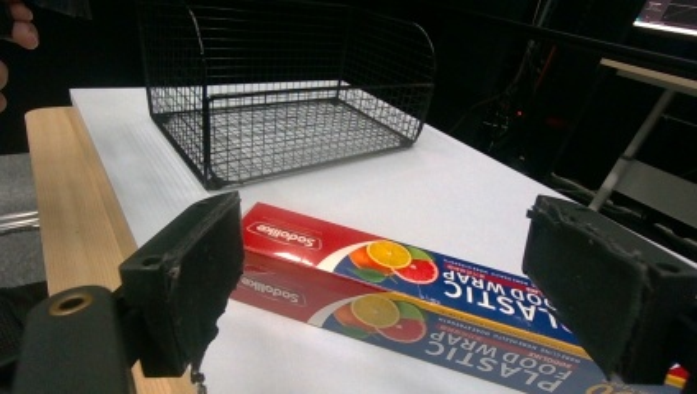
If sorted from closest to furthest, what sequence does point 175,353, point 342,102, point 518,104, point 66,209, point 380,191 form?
point 175,353 < point 66,209 < point 380,191 < point 342,102 < point 518,104

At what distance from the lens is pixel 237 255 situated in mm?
87

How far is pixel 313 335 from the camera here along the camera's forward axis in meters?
0.25

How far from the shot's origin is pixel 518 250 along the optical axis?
1.219 ft

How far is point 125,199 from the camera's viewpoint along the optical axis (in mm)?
332

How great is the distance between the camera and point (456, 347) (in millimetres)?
230

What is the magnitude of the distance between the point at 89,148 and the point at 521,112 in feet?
6.75

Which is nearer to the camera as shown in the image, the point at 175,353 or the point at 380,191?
the point at 175,353

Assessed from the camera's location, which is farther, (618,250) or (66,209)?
(66,209)

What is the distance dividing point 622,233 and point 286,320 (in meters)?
0.22

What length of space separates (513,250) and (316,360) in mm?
243

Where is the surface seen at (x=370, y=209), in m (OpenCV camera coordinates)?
(0.025, 0.014, 0.388)

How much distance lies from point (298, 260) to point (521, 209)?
332mm

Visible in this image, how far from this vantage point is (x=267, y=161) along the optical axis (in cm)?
43.0

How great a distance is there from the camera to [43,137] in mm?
412

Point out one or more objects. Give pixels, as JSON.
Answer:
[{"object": "black wire basket", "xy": [288, 91]}]

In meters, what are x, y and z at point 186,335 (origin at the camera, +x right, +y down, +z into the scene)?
(-0.030, 0.026, 0.065)

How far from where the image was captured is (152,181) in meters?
0.36
